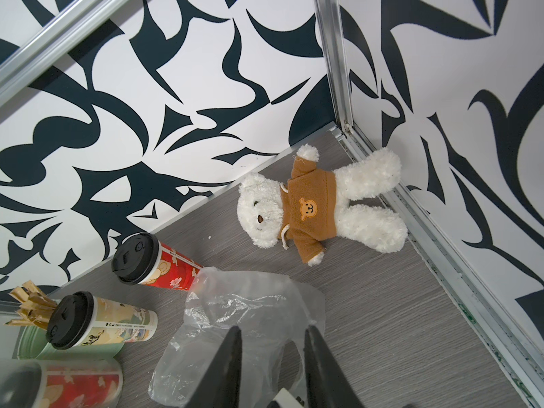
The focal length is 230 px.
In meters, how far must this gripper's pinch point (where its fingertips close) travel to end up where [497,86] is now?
0.290

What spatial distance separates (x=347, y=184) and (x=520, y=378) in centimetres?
32.5

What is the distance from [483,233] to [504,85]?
0.650ft

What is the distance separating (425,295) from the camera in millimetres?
358

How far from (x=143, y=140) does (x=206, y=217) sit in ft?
0.769

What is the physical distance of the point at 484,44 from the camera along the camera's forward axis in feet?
0.689

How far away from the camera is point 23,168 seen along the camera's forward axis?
479 millimetres

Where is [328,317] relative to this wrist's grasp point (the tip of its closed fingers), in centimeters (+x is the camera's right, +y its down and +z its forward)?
(9.8, 13.6, 30.7)

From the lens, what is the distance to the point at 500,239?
29.3 centimetres

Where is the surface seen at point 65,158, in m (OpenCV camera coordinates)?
(-0.433, -0.088, 0.489)

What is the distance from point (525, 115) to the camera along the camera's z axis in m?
0.202

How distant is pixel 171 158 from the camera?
0.560 metres

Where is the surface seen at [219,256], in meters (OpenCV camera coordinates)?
(-0.129, 0.122, 0.564)

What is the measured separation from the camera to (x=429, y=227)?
0.414 metres

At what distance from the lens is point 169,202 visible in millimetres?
650

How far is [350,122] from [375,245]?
0.332 metres

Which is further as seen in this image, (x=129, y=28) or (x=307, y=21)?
(x=307, y=21)

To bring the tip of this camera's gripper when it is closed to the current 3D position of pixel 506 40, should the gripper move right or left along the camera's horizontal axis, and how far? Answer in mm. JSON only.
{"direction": "right", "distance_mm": 199}

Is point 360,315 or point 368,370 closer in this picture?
point 368,370

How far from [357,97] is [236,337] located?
53.8 centimetres

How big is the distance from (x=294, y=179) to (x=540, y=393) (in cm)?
41.8

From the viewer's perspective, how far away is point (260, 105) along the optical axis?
0.525 meters

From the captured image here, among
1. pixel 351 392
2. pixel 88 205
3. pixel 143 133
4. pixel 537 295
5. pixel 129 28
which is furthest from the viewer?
pixel 88 205

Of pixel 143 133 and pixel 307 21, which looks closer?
pixel 307 21

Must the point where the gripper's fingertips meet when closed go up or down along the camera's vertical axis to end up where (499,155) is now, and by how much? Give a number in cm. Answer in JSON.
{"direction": "up", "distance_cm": 10.1}

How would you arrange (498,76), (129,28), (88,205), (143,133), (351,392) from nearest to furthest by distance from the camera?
(351,392) < (498,76) < (129,28) < (143,133) < (88,205)

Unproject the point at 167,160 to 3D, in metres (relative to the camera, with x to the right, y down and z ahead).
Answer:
(-0.251, -0.097, 0.559)
